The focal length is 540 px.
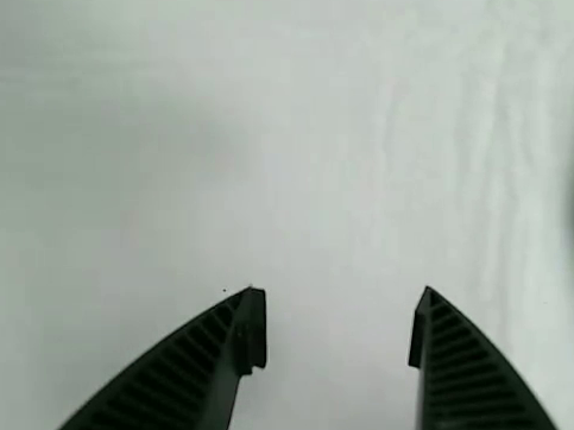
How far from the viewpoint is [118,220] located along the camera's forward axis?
23.3 cm

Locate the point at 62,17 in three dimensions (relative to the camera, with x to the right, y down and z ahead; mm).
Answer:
(-90, -79, 218)

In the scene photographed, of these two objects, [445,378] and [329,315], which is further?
[329,315]

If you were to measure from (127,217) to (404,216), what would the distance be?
11.7cm

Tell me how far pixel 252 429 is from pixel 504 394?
6.71 inches

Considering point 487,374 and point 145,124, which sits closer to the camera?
point 487,374

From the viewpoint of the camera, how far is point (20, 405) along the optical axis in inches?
10.51

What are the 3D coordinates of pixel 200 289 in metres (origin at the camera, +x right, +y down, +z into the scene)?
(-0.037, 0.032, 0.231)

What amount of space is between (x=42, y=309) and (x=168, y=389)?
182 millimetres

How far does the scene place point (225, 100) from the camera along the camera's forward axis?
211 mm

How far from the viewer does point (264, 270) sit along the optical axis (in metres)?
0.22

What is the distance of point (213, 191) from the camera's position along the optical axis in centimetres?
22.0

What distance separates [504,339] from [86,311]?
181mm

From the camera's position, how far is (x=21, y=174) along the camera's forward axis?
0.24m

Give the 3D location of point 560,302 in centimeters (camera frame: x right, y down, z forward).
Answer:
(10.1, 3.2, 19.8)

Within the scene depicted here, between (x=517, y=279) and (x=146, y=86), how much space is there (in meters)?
0.16

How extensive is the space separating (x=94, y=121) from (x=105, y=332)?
9.5cm

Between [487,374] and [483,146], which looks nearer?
[487,374]

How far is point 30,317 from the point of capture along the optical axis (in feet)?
0.83

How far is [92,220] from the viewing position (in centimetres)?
23.6

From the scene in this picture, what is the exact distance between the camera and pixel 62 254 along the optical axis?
0.797 feet
